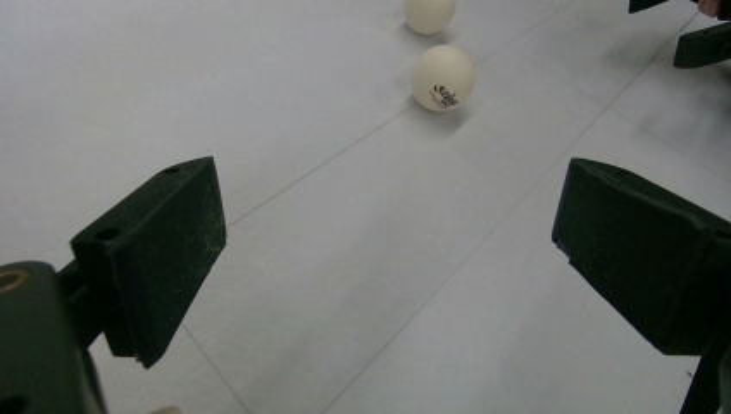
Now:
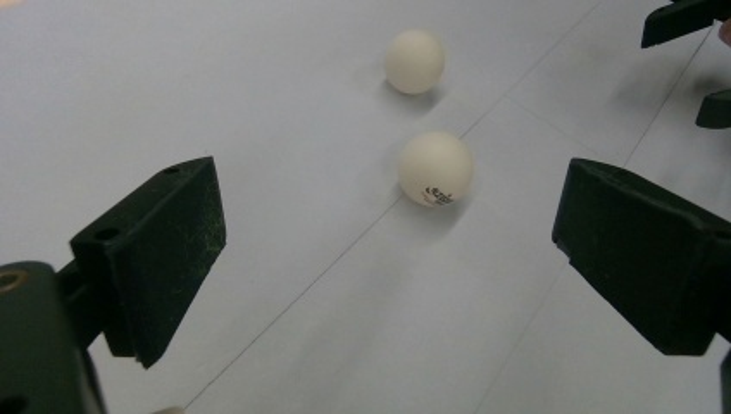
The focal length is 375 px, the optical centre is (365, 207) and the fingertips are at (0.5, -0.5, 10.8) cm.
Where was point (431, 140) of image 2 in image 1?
[440, 51]
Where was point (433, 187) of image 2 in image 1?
[440, 85]
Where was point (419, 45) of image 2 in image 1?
out of view
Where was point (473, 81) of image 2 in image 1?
[480, 32]
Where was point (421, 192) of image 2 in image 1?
[429, 91]
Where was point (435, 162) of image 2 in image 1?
[443, 67]
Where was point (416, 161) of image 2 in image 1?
[426, 66]
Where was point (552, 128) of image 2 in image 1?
[548, 72]
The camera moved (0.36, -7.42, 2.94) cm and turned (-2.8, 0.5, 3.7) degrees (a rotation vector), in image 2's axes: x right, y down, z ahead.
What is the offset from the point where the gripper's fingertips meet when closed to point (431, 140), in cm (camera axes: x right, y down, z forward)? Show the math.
Same point in image 1: (440, 51)
Lens distortion: small
With the camera's turn undone = (440, 51) rotated by (2.8, -0.5, -3.7) degrees = (427, 25)
Shift in y = 25 - 140 = -115 px
Pixels from centre = 25 - 207 = -182 px
Depth = (focal length * move down - pixels from centre * move ahead) / shift = (375 * (-7.42) - (-182) * 2.94) / (-115) = (-2782.5 - (-535.08)) / (-115) = -2247.42 / (-115) = 19.5 cm
Right of the camera = (x - centre x) * depth / focal length = (431 - 365) * 19.5 / 375 = 3.4 cm
Down from the camera = (y - centre y) * depth / focal length = (140 - 207) * 19.5 / 375 = -3.5 cm
Offset = (right, down, depth) - fingertips = (3.4, -3.5, 19.5) - (0.5, -0.5, 10.8) = (2.9, -3.0, 8.7) cm
Between the fingers? no
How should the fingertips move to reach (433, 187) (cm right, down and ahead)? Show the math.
Same point in image 1: (440, 85)
Lens distortion: small
With the camera's turn undone = (440, 85) rotated by (2.8, -0.5, -3.7) degrees = (429, 60)
Shift in y = 60 - 187 = -127 px
Pixels from centre = 60 - 207 = -147 px
Depth = (focal length * move down - pixels from centre * move ahead) / shift = (375 * (-7.42) - (-147) * 2.94) / (-127) = (-2782.5 - (-432.18)) / (-127) = -2350.32 / (-127) = 18.5 cm
Right of the camera = (x - centre x) * depth / focal length = (433 - 365) * 18.5 / 375 = 3.4 cm
Down from the camera = (y - centre y) * depth / focal length = (187 - 207) * 18.5 / 375 = -1.0 cm
Offset = (right, down, depth) - fingertips = (3.4, -1.0, 18.5) - (0.5, -0.5, 10.8) = (2.9, -0.5, 7.7) cm
Between the fingers? no
